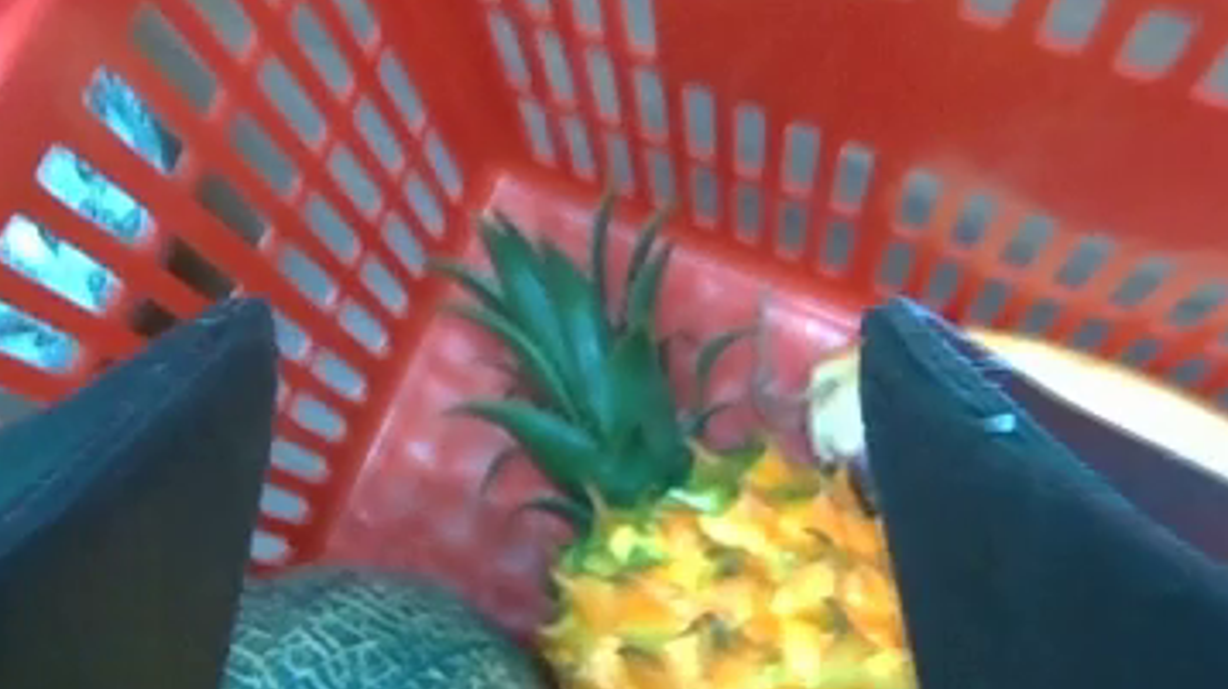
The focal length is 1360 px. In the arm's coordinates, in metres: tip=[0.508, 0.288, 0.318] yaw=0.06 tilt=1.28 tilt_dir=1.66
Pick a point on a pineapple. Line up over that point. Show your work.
Pineapple: pixel (725, 653)
Where the gripper would land: (651, 553)
Error right in the picture: about 0.018 m
Error up in the picture: about -0.024 m
Picture right, in the arm's axes = (cos(yaw), sin(yaw)) = (cos(0.06), sin(0.06)) = (0.998, 0.060)
Picture up, in the arm's axes = (-sin(yaw), cos(yaw)) = (-0.060, 0.998)
Move = error right * picture right + error up * picture up = 0.018 * (0.998, 0.060) + (-0.024) * (-0.060, 0.998) = (0.019, -0.023) m
Goal = tip + move = (0.508, 0.288) + (0.019, -0.023) = (0.527, 0.265) m
Distance to move = sqrt(0.019^2 + (-0.023)^2) = 0.030 m
Lined up before moving (within 0.02 m)? 0.030 >= 0.02, so no
